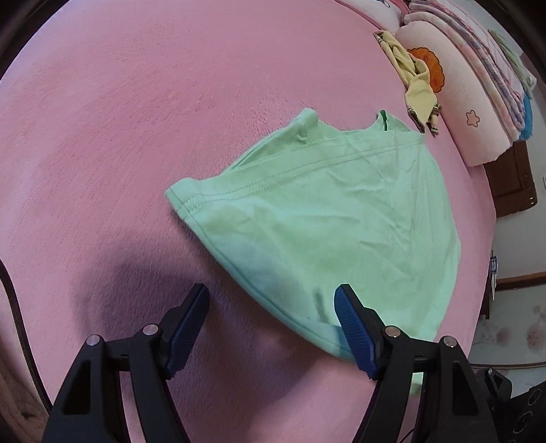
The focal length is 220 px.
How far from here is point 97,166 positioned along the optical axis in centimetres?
9.1

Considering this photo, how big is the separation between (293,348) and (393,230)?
0.495 ft

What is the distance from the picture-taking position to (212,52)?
14.4cm

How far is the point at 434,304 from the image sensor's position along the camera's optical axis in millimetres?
212

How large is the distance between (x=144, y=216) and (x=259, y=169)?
7.6 centimetres

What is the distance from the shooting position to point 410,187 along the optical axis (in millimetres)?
236

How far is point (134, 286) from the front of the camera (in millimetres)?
91

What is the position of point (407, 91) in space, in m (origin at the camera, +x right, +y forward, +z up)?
(0.333, 0.382, 0.327)

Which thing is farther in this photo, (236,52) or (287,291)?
(236,52)

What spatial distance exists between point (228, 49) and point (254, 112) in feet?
0.29

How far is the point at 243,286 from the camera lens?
4.34 inches

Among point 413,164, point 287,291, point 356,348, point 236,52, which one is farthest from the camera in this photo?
point 413,164

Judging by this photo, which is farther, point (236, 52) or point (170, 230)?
point (236, 52)

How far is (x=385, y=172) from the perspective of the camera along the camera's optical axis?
0.21 metres

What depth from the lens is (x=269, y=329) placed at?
0.12m

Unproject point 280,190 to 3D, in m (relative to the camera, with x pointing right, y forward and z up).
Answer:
(0.005, 0.140, 0.021)

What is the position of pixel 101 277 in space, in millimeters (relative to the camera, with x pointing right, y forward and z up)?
(-89, 83, -28)

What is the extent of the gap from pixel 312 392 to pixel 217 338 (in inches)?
3.49

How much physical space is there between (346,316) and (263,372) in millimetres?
69

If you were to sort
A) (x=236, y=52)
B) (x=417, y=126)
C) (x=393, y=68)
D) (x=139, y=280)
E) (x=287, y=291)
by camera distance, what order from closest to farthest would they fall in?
1. (x=139, y=280)
2. (x=287, y=291)
3. (x=236, y=52)
4. (x=417, y=126)
5. (x=393, y=68)

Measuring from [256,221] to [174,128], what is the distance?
0.261 feet

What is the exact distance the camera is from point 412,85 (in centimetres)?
38.3

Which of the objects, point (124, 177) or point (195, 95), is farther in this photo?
point (195, 95)
